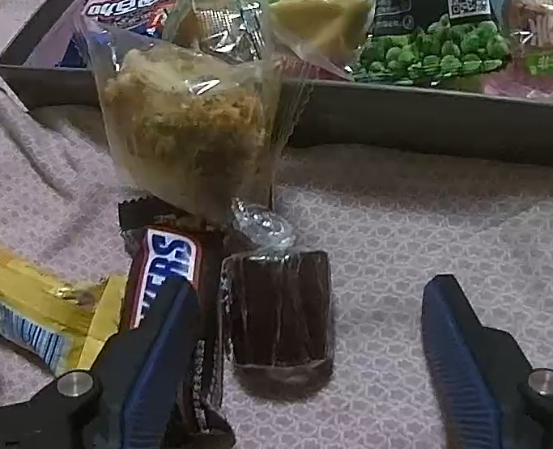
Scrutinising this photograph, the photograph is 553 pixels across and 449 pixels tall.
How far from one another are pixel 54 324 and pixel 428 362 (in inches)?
4.13

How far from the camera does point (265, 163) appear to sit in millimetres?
130

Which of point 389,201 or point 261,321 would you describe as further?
point 389,201

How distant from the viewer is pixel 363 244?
0.456 ft

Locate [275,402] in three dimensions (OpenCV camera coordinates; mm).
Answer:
(-1, 46, 122)

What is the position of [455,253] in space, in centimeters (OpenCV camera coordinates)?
(4.9, 0.9, 13.0)

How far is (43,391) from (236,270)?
0.055 m

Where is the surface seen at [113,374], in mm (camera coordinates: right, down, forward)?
(-30, 28, 86)

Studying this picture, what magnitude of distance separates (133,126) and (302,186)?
54 millimetres

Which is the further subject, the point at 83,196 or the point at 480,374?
the point at 83,196

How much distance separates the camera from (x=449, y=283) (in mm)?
109

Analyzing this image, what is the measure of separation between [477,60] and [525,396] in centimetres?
9.2

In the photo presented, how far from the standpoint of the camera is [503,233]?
0.418 ft

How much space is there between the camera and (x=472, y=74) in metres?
0.126

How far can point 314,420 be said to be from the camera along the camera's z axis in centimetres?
11.7

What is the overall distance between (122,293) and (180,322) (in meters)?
0.043

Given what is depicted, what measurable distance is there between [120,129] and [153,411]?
8.1 cm

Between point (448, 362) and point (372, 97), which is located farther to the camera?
point (372, 97)

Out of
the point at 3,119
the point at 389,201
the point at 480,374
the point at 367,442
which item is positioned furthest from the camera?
the point at 3,119

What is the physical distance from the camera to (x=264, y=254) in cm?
12.0

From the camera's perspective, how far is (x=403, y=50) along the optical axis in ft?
0.460

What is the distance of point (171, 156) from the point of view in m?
0.128

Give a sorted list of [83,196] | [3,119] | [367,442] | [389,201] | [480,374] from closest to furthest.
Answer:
[480,374]
[367,442]
[389,201]
[83,196]
[3,119]
